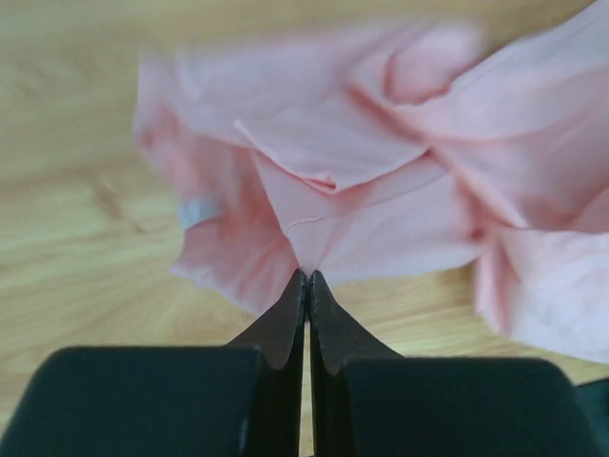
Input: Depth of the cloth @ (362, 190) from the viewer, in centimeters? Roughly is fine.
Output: 29 cm or so.
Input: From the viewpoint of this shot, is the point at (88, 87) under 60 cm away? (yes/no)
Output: Yes
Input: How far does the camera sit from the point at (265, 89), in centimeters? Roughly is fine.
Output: Its depth is about 29 cm.
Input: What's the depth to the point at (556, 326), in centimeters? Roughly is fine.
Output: 30 cm from the camera.
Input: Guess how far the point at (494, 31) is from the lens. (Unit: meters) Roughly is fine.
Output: Roughly 0.30 m.
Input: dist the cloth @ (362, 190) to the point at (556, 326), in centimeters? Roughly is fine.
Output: Just about 19 cm.
